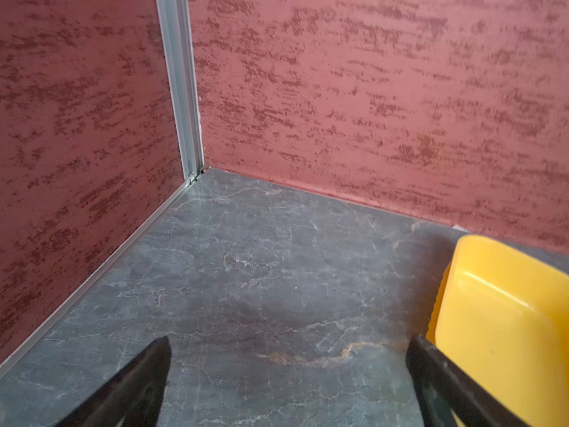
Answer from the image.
the spot at [529, 317] depth value ... 32.1 centimetres
distance between the spot at [443, 233] and the spot at [143, 134] ... 55.0 centimetres
the spot at [143, 134]/the spot at [152, 201] closer to camera ... the spot at [143, 134]
estimated depth of the spot at [235, 167] ... 53.6 centimetres
which farther the spot at [326, 48] or the spot at [443, 233] ... the spot at [443, 233]
